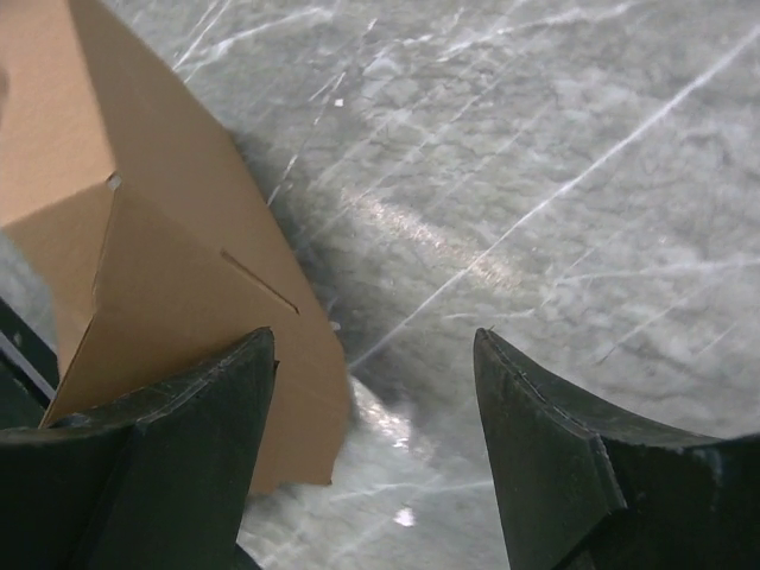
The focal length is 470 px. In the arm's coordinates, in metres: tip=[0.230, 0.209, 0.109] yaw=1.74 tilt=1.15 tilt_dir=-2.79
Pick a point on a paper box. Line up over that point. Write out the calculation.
Paper box: at (133, 204)
Spot straight below the gripper: (454, 361)
Offset right in the image ~ -0.037 m
Offset up in the image ~ 0.028 m
Image right, in the arm's axes = (cos(yaw), sin(yaw)) = (cos(1.74), sin(1.74)) = (-0.168, 0.986)
Image up, in the arm's axes = (-sin(yaw), cos(yaw)) = (-0.986, -0.168)
Move = offset right * image right + offset up * image up = -0.037 * (-0.168, 0.986) + 0.028 * (-0.986, -0.168) = (-0.021, -0.041) m
New position = tip + move = (0.230, 0.209) + (-0.021, -0.041) = (0.209, 0.168) m
Length of the move = sqrt((-0.021)**2 + (-0.041)**2) = 0.046 m
Already lined up (within 0.02 m)? 0.046 >= 0.02, so no
